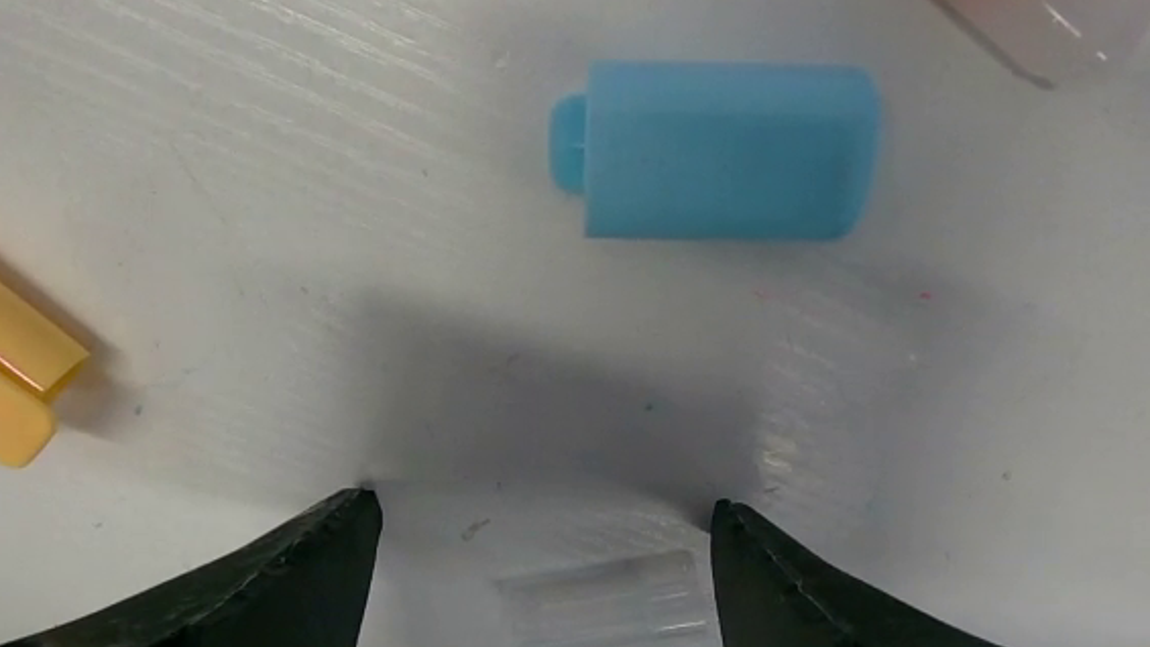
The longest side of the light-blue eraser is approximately 4.6 cm.
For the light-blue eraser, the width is 2.2 cm.
